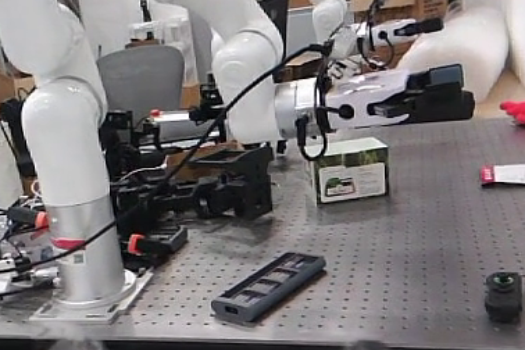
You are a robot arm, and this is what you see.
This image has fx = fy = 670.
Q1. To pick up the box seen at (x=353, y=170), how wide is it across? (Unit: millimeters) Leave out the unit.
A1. 147

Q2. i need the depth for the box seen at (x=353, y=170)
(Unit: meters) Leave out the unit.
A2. 1.264

